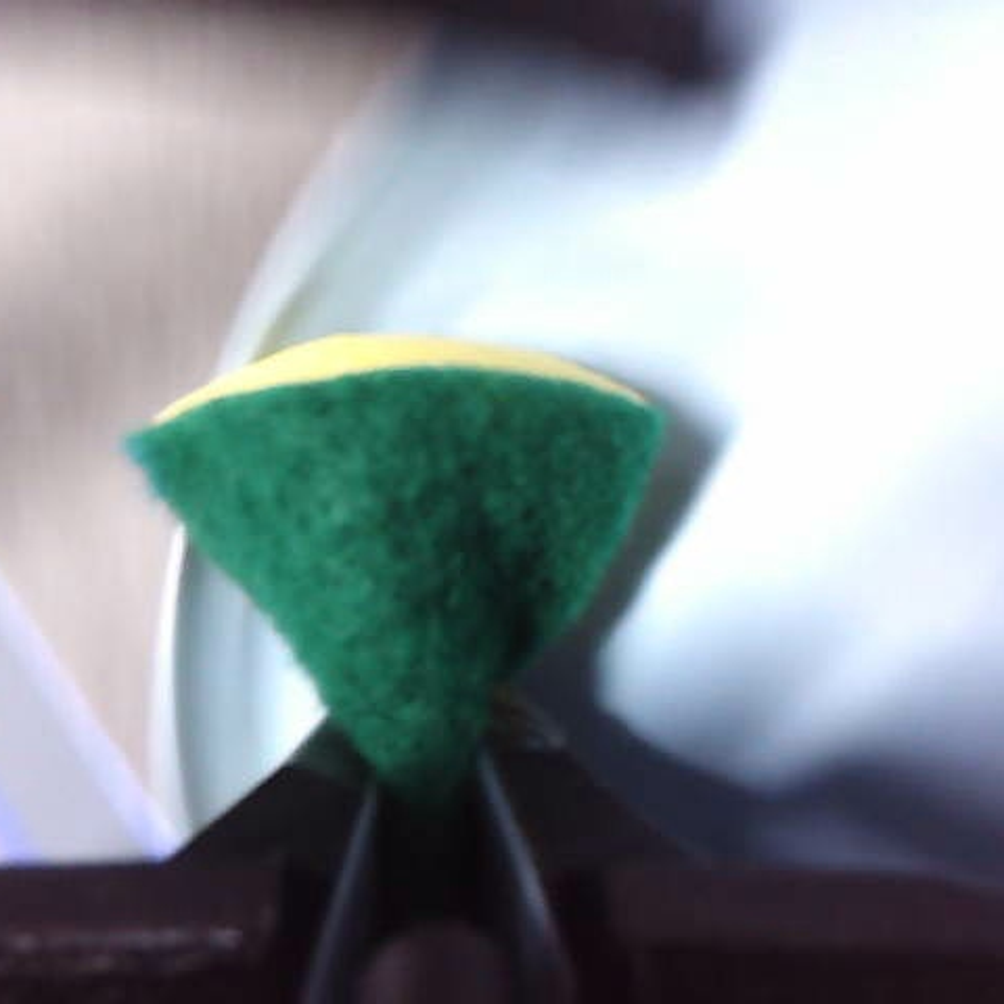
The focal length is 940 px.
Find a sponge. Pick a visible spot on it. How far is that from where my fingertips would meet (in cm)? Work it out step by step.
Where the fingertips would meet: at (425, 681), depth ≈ 13.4 cm
Sponge: at (417, 500), depth ≈ 9.1 cm
Ahead = object depth − fingertip depth = 9.1 − 13.4 = -4.3 cm
Right of the fingertips ≈ -0.1 cm
Down from the fingertips ≈ -2.6 cm
Straight-line distance = √(ahead² + right² + down²) = √((-4.3)² + (-0.1)² + (-2.6)²) = 5.0 cm
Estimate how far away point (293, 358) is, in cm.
11.0
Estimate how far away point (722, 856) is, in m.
0.133
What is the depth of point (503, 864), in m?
0.084
